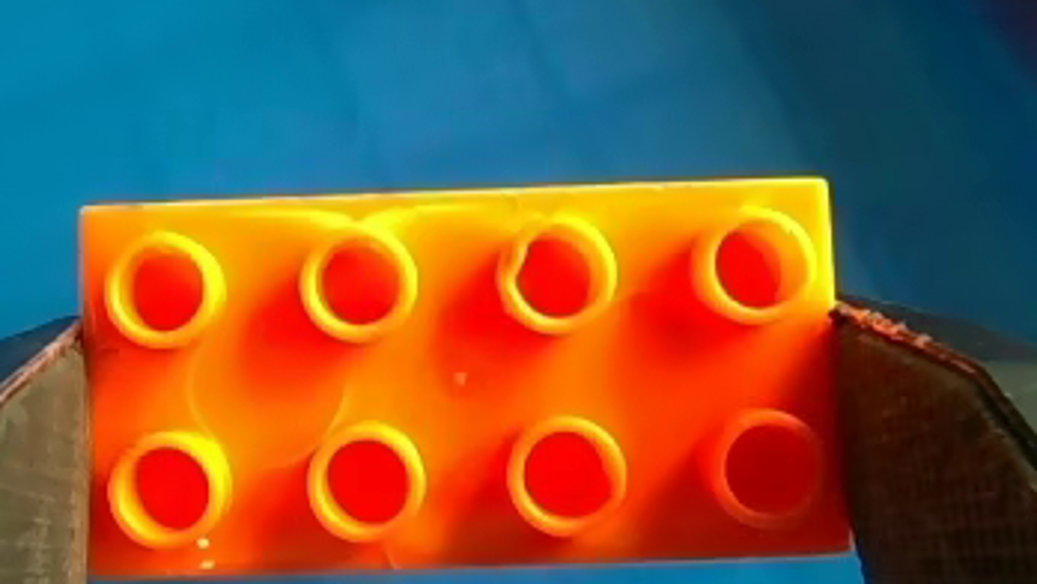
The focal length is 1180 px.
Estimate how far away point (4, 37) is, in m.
0.146
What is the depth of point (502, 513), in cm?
9.3
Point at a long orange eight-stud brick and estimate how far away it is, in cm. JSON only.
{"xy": [466, 320], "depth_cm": 9.4}
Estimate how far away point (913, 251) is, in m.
0.135
